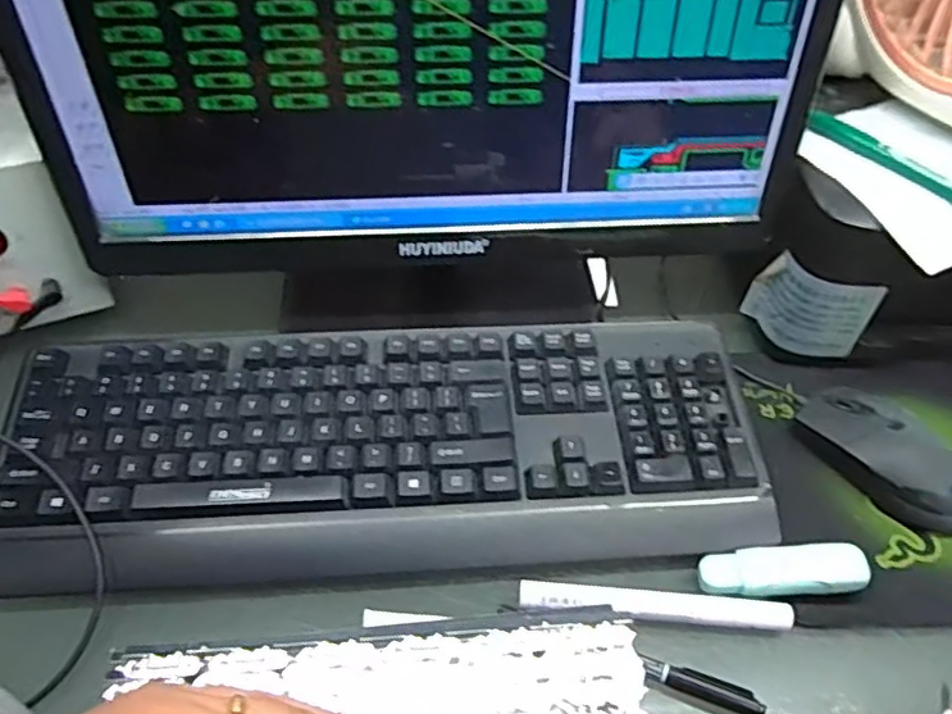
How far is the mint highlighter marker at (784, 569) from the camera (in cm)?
39.9
